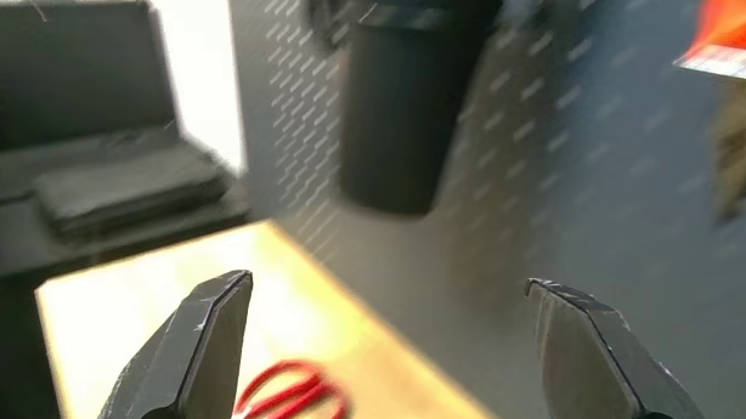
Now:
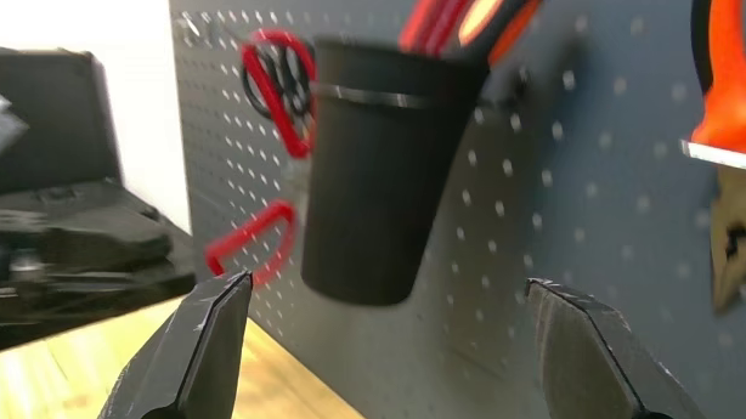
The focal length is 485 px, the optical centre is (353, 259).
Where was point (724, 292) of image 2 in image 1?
[725, 202]
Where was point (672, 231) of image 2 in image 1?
[680, 148]
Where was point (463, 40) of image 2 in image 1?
out of view
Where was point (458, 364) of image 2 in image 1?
[481, 286]
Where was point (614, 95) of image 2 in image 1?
[631, 13]
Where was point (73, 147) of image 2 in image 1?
[134, 93]
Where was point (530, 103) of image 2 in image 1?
[552, 26]
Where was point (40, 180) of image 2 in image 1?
[105, 125]
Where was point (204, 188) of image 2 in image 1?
[253, 127]
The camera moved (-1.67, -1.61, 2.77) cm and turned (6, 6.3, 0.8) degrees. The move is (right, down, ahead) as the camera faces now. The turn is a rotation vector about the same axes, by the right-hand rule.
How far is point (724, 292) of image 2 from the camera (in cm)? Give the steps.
In image 1: (725, 202)
Lens distortion: small
With the camera's turn undone = (725, 202) rotated by (-6, -6.3, -0.8) degrees = (644, 251)
Parallax in x = 644 - 724 = -80 px
Pixels from centre = 644 - 353 = 291 px
Depth = (focal length * move right - pixels from centre * move ahead) / parallax = (485 * (-1.67) - 291 * 2.77) / (-80) = (-809.95 - 806.07) / (-80) = -1616.02 / (-80) = 20.2 cm
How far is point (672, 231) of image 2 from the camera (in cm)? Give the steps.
In image 1: (680, 148)
Lens distortion: small
With the camera's turn undone = (680, 148) rotated by (-6, -6.3, -0.8) degrees = (602, 202)
Parallax in x = 602 - 672 = -70 px
Pixels from centre = 602 - 353 = 249 px
Depth = (focal length * move right - pixels from centre * move ahead) / parallax = (485 * (-1.67) - 249 * 2.77) / (-70) = (-809.95 - 689.73) / (-70) = -1499.68 / (-70) = 21.4 cm
